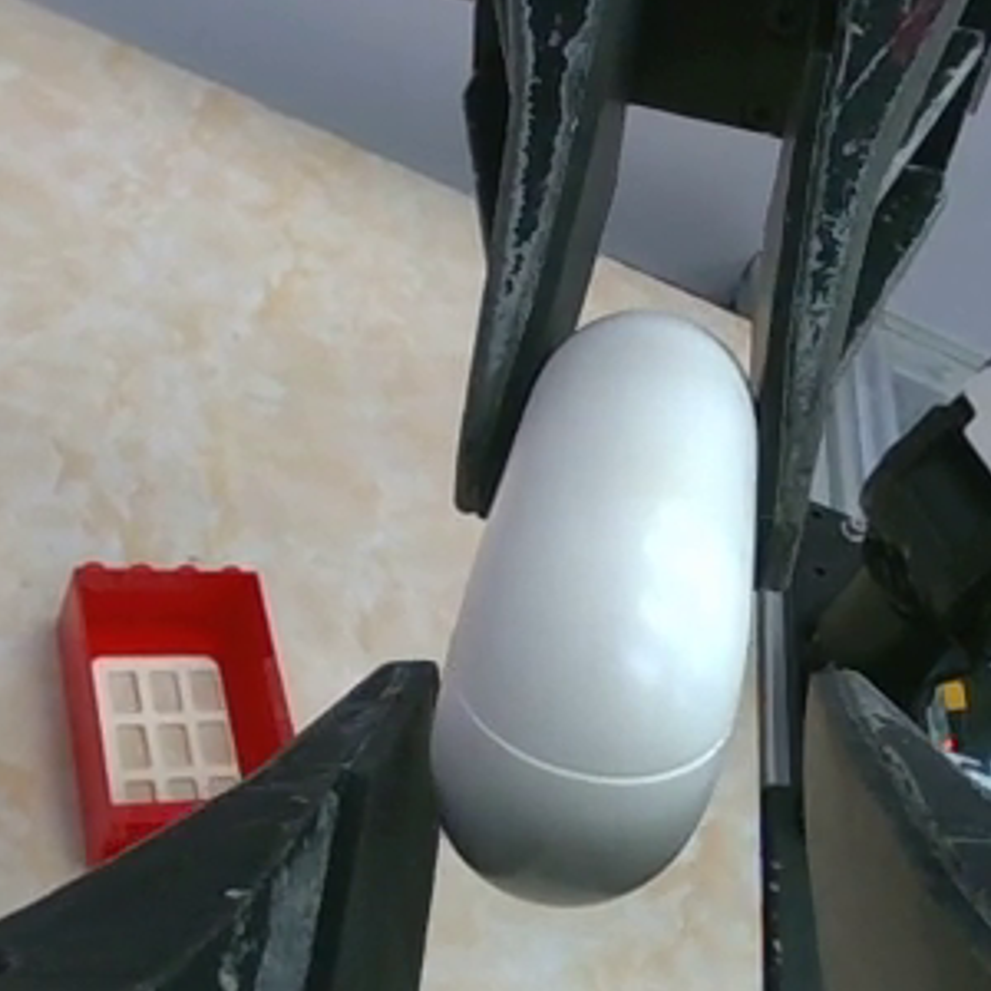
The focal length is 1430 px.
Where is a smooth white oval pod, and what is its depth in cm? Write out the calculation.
Location: (602, 635)
Edge pixels: (471, 580), (748, 640)
Size in the image = sqrt((748 - 471)^2 + (640 - 580)^2) = 283 px
True size ≈ 2.5 cm
Distance = focal length * true size / size in the image = 1430 * 2.5 / 283 = 12.6 cm
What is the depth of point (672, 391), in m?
0.14
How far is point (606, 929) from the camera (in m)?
0.52
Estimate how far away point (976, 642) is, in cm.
58.8
